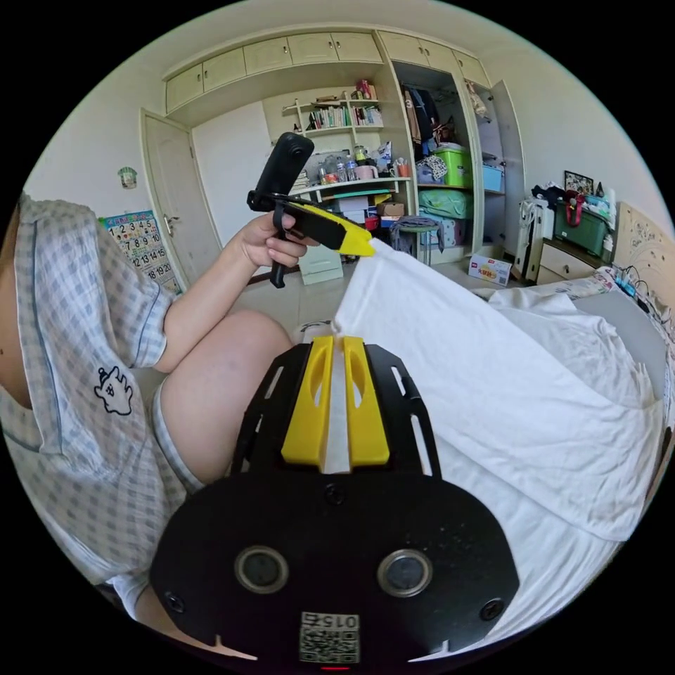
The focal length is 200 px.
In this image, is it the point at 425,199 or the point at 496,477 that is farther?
the point at 425,199

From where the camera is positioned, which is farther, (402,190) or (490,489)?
(402,190)

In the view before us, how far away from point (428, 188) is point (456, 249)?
0.880 meters

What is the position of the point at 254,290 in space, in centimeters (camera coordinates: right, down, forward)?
(-132.6, -87.1, 286.7)

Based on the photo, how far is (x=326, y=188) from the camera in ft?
6.003

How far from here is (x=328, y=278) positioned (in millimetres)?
2545

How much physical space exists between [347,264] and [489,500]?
118.13 inches

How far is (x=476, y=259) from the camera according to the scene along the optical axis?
184.8cm

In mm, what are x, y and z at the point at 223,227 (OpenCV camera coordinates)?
(-1679, -1708, 2303)

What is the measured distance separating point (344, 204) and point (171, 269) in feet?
6.789

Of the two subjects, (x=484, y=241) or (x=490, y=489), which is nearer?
(x=490, y=489)

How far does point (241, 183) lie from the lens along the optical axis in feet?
6.450

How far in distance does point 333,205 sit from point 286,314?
1.505 m

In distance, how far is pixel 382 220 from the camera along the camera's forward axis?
2.105 m

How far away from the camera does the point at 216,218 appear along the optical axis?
216.7 cm

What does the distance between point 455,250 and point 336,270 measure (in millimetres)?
1645

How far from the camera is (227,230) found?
2363 millimetres

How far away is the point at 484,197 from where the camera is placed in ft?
5.713

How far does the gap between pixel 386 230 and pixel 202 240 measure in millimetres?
2371

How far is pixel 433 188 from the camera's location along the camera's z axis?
1.887 metres

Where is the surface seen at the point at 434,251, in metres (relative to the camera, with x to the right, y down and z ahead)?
(1.214, -1.225, 2.256)
